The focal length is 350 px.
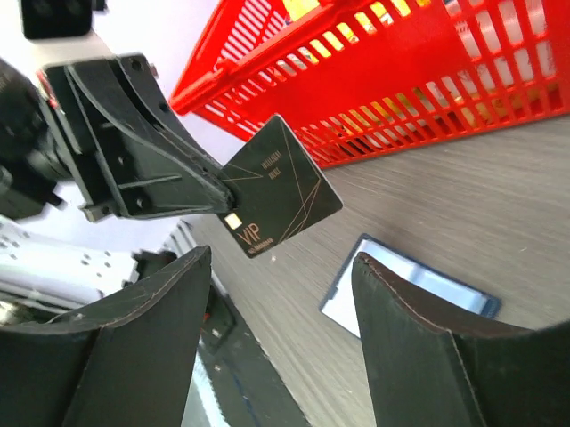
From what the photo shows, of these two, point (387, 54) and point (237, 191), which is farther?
point (387, 54)

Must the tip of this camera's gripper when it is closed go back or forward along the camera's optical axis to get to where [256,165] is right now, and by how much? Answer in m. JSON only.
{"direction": "forward", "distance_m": 0.031}

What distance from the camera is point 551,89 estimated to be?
0.309 m

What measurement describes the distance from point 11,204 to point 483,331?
14.32 inches

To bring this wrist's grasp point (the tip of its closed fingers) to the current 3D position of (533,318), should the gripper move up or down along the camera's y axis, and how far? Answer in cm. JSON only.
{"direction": "down", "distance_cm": 6.6}

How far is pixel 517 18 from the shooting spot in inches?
9.65

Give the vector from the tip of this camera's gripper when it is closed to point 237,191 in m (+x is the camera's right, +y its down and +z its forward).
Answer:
(-0.025, -0.030, 0.048)

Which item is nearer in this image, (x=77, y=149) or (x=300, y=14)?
(x=77, y=149)

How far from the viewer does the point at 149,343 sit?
83 mm

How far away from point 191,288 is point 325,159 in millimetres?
427

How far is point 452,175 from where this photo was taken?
1.272 feet

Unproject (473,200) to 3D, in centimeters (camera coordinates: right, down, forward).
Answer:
(19.3, -1.3, 35.8)

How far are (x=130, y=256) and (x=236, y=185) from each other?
39.8 centimetres

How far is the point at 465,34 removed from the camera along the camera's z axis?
0.267 m

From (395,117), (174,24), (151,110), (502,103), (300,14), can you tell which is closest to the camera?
(151,110)

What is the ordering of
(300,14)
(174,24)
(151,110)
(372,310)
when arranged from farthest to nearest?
(174,24), (300,14), (151,110), (372,310)

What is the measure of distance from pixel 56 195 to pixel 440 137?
403 mm

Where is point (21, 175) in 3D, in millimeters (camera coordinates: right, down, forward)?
(-217, -31, 283)

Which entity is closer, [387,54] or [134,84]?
[134,84]

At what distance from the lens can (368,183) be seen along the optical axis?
47.5 cm

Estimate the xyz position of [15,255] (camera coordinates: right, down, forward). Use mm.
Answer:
(-361, 57, 460)

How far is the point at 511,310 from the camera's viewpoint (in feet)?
0.951

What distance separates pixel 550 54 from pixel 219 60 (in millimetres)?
404

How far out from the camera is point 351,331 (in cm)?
36.8

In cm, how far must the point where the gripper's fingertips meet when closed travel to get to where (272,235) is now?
4.8

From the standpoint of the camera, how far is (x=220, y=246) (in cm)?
67.6

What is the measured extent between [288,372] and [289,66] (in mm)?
351
